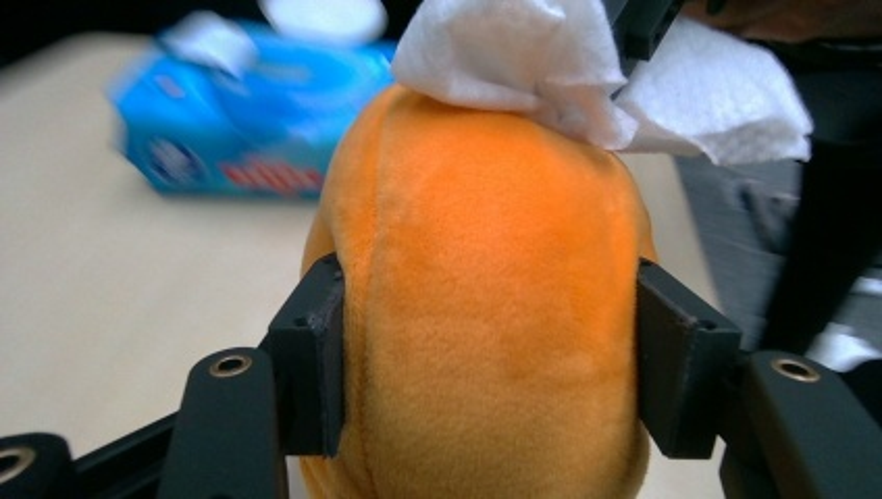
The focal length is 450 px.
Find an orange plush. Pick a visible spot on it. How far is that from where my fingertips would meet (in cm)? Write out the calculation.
Where the fingertips would meet: at (482, 275), depth ≈ 11.2 cm
Orange plush: at (481, 221), depth ≈ 7.8 cm
Forward = object depth - fingertip depth = 7.8 - 11.2 = -3.4 cm
Right of the fingertips ≈ -0.3 cm
Down from the fingertips ≈ -1.1 cm
Total distance = sqrt(forward^2 + right^2 + down^2) = sqrt((-3.4)^2 + (-0.3)^2 + (-1.1)^2) = 3.6 cm
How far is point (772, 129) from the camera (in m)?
0.10
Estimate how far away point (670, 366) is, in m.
0.07
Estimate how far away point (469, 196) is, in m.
0.08
